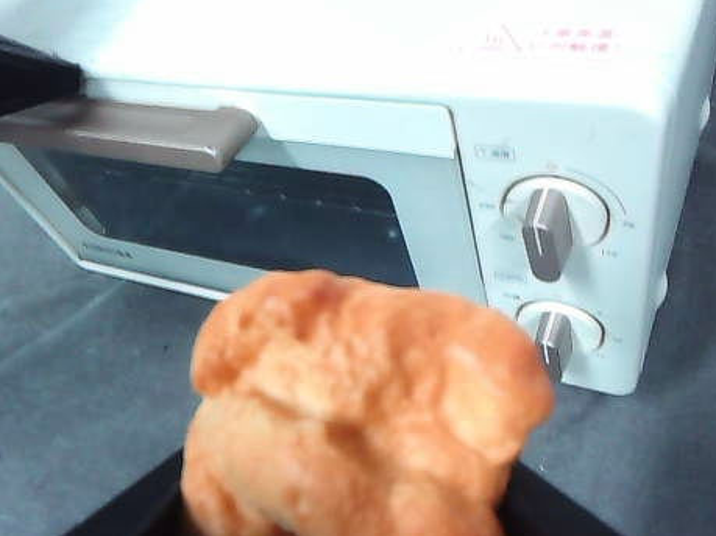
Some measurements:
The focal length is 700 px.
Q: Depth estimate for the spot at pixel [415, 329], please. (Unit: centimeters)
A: 9.9 centimeters.
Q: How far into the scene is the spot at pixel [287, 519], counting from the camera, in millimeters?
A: 86 millimeters.
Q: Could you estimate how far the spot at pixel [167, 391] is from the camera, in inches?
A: 17.2 inches.
